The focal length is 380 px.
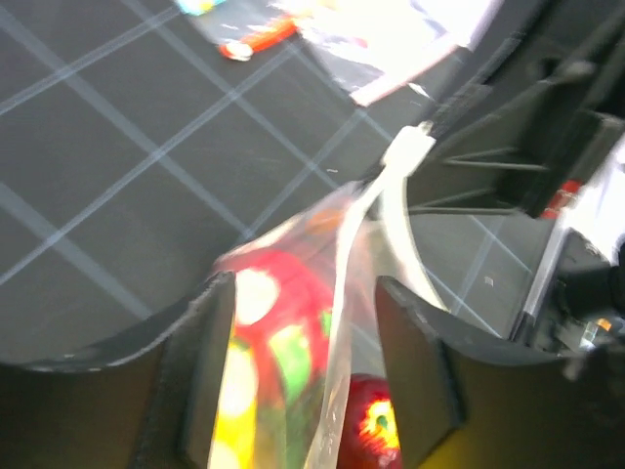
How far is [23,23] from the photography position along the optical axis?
0.334 m

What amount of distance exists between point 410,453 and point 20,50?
41.8 cm

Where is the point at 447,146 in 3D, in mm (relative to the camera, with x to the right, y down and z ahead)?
(51, -34, 144)

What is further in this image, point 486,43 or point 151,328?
point 486,43

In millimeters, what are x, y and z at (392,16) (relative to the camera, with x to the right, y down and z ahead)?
(107, -301, 519)

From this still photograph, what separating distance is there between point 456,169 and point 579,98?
5.1cm

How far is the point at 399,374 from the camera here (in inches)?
4.33

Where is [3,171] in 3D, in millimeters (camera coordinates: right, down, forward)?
(-239, -50, 293)

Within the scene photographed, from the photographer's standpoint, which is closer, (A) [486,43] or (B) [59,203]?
(A) [486,43]

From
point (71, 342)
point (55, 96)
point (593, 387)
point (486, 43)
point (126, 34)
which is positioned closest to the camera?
point (593, 387)

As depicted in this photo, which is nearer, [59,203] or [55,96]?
[59,203]

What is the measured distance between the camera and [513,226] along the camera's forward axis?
19.21 inches

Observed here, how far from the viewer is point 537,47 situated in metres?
0.137

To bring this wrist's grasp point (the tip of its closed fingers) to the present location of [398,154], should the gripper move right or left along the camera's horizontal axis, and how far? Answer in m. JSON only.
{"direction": "right", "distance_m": 0.037}

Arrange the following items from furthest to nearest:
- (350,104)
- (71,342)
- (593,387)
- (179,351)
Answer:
(350,104)
(71,342)
(179,351)
(593,387)

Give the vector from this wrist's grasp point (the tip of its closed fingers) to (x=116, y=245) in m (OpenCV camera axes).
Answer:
(-0.155, -0.011, 0.157)

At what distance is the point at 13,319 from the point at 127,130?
17.5cm

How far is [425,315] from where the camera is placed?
9.9cm

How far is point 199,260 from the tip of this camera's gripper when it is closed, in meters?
0.201

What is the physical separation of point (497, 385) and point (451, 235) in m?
0.412

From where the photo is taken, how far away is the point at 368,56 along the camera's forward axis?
479 millimetres

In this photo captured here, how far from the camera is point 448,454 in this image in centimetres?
7.8

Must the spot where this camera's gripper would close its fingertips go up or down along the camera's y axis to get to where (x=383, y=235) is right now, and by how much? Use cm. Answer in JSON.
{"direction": "up", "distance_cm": 1.8}

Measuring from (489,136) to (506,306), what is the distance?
351 millimetres

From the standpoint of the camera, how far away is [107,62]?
352 millimetres

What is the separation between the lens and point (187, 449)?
90mm
